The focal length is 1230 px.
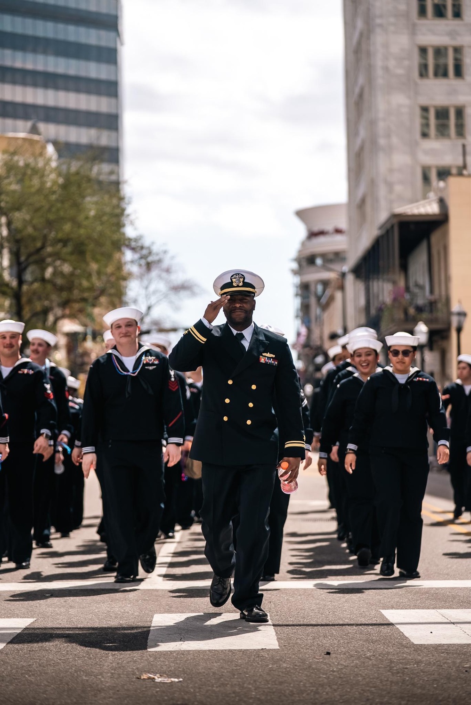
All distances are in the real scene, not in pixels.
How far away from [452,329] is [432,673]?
1454 inches

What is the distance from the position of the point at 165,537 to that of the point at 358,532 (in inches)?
123

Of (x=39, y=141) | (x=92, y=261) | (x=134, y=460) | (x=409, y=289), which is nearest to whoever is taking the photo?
(x=134, y=460)

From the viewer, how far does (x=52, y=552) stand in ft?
40.5

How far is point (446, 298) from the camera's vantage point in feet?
139

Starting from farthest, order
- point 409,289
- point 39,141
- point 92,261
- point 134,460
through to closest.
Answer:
point 39,141
point 409,289
point 92,261
point 134,460

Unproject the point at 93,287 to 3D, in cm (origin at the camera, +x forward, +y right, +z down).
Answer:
(4153, -482, -222)

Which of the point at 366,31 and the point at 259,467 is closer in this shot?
the point at 259,467

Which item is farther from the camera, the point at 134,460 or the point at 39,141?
the point at 39,141

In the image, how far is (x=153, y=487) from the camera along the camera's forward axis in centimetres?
964

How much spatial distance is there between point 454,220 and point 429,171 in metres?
12.9

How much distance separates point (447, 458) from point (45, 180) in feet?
106

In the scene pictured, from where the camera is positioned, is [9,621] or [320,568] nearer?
[9,621]

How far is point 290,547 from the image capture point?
12.6m

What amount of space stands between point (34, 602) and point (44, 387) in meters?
2.99

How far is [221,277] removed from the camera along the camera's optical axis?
7543 mm

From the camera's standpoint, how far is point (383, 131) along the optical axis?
54594 millimetres

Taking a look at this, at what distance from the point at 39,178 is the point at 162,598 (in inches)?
1323

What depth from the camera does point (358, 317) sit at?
222ft

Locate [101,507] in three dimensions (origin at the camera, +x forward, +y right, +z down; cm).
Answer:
(2022, -222, 256)

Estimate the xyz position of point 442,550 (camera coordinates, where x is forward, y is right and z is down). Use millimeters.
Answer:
(11992, 2028, 1934)

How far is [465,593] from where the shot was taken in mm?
8719

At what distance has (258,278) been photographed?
24.7 feet
